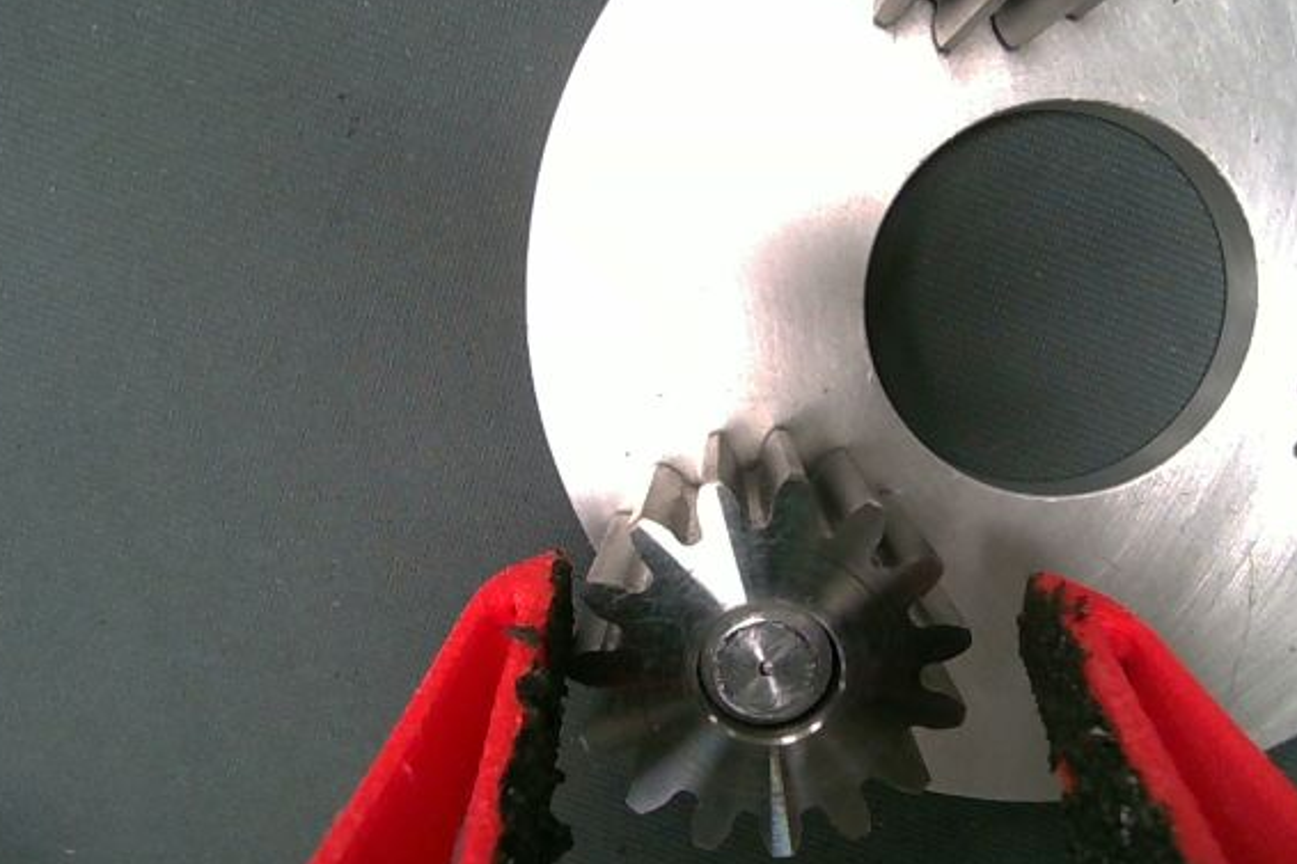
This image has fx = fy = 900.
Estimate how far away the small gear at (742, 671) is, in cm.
9.1
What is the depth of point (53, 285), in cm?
12.9
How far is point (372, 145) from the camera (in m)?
0.127
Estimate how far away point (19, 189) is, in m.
0.127
